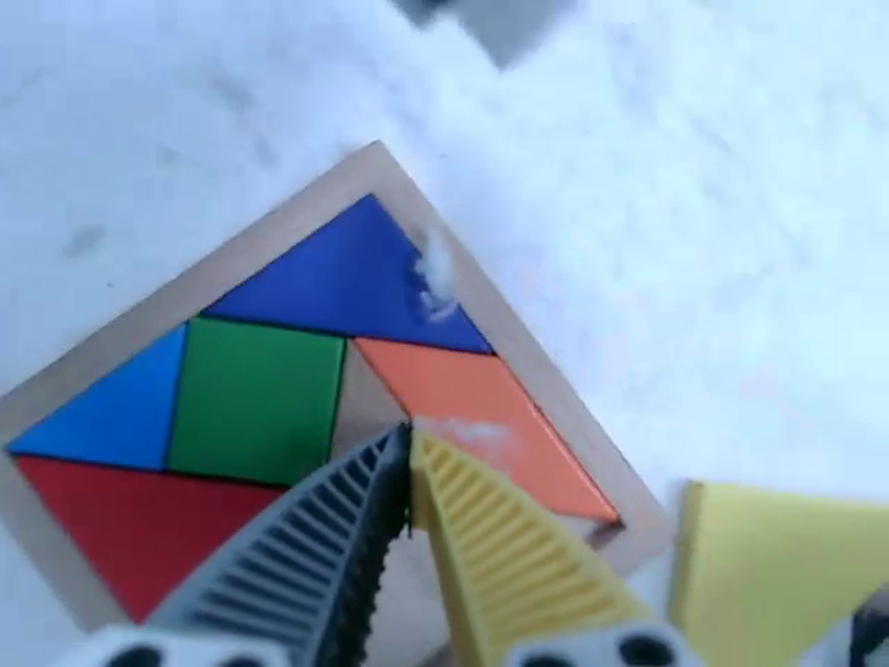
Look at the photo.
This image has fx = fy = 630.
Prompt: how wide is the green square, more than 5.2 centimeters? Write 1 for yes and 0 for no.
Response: 0

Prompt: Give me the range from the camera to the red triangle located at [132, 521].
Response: 14.7 centimeters.

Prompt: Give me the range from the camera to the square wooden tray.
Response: 15.0 centimeters.

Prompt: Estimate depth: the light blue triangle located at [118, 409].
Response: 14.7 centimeters.

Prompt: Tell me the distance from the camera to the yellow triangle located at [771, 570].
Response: 16.2 centimeters.

